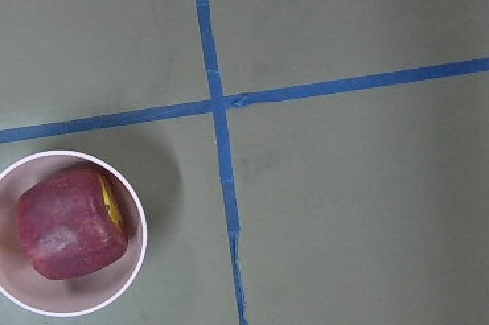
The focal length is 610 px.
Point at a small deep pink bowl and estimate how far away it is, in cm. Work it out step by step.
Location: (56, 297)
Edge pixels: (61, 151), (61, 316)
Apparent size = 316 - 151 = 165 px
Physical size: about 11.8 cm
Distance = focal length * physical size / apparent size = 610 * 11.8 / 165 = 43.6 cm
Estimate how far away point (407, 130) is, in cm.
47.2
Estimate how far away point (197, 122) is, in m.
0.471
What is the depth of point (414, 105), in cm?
47.0
